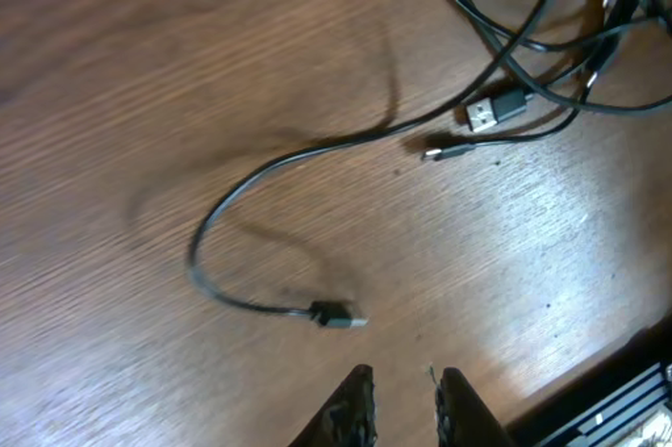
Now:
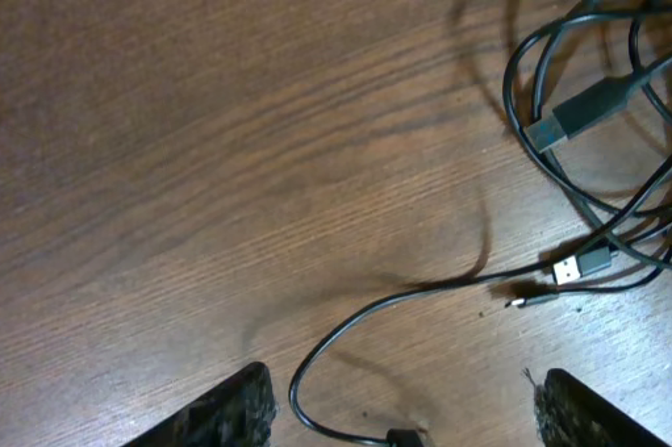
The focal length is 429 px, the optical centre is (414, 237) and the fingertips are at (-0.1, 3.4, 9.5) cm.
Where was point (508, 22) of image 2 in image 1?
out of view
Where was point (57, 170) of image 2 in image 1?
out of view
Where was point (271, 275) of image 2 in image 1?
[146, 136]
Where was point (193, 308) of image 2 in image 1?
[53, 181]
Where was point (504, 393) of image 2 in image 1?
[429, 257]
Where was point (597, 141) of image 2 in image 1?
out of view
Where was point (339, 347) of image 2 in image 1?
[246, 218]
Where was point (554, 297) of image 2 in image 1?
[471, 148]
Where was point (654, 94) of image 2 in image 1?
out of view
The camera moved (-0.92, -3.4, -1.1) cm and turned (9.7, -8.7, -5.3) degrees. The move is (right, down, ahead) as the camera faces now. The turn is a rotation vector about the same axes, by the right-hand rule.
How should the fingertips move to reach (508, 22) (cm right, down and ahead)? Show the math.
Same point in image 1: out of view, so can't triangulate
Depth ≈ 17.4 cm
Right of the camera = (x − centre x) × depth ÷ focal length = (508 − 414) × 17.4 ÷ 429 = 3.8 cm
Down from the camera = (y − centre y) × depth ÷ focal length = (22 − 237) × 17.4 ÷ 429 = -8.7 cm
From the fingertips = (right, down, depth) − fingertips = (3.8, -8.7, 17.4) − (-0.1, 3.4, 9.5) = (3.9, -12.1, 7.9) cm
Would closing now pinch that exact spot? no
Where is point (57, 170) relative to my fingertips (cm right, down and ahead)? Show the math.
Same point in image 1: out of view, so can't triangulate
Depth ≈ 15.8 cm
Right of the camera ≈ -13.4 cm
Down from the camera ≈ -2.5 cm
From the fingertips = (right, down, depth) − fingertips = (-13.4, -2.5, 15.8) − (-0.1, 3.4, 9.5) = (-13.3, -5.9, 6.3) cm
Would closing now pinch that exact spot? no
